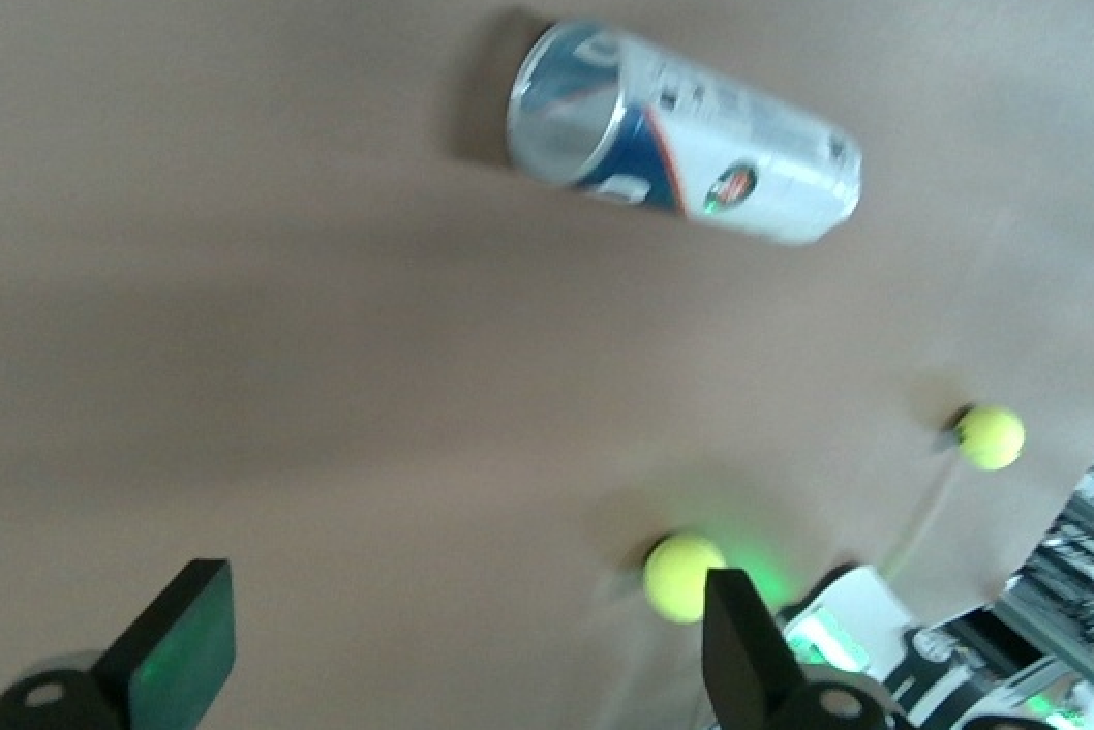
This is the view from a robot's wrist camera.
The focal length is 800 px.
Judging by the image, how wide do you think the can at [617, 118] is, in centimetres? ~6.9 cm
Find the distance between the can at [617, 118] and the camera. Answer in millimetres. ~349 mm
